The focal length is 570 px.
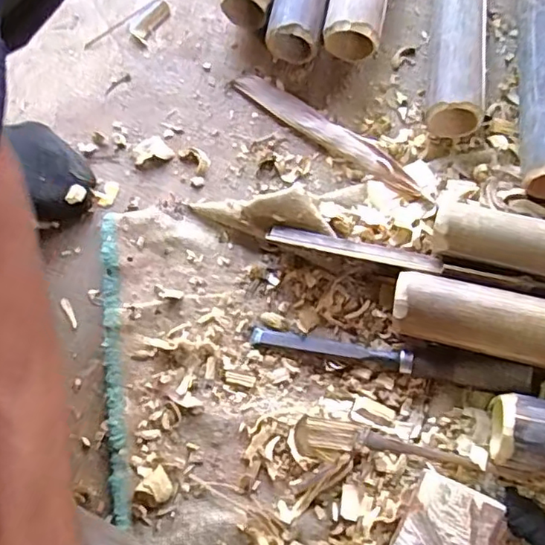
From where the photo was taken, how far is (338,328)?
1.696 ft

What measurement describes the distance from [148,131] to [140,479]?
0.34 meters

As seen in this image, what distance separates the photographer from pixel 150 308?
1.772 feet

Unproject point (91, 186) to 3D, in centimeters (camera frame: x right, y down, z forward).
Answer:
(-17.2, -8.4, 58.1)

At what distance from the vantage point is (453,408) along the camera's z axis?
0.47 metres

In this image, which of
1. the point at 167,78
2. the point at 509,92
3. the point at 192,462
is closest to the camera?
the point at 192,462

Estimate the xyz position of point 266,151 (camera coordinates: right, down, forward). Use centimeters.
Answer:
(-0.2, -12.2, 57.9)

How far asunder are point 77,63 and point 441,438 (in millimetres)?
530

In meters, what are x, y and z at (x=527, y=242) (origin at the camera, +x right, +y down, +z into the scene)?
(0.208, -0.024, 0.439)

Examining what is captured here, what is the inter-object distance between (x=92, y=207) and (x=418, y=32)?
0.39 meters

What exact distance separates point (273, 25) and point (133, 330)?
0.32 metres

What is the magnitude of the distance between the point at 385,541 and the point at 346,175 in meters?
0.33

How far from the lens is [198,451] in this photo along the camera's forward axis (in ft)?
1.64

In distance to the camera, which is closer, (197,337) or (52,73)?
(197,337)

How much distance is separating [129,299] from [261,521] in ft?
0.75

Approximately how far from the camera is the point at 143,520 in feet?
1.58

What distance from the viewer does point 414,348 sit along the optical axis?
490mm

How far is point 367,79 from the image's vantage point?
23.33 inches

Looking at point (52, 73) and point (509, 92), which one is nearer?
point (509, 92)

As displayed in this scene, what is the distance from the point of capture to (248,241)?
1.809 ft

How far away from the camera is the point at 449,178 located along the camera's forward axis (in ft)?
1.74

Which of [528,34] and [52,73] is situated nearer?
[528,34]

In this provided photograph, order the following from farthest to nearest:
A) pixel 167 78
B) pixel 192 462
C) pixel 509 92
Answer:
pixel 167 78 > pixel 509 92 > pixel 192 462
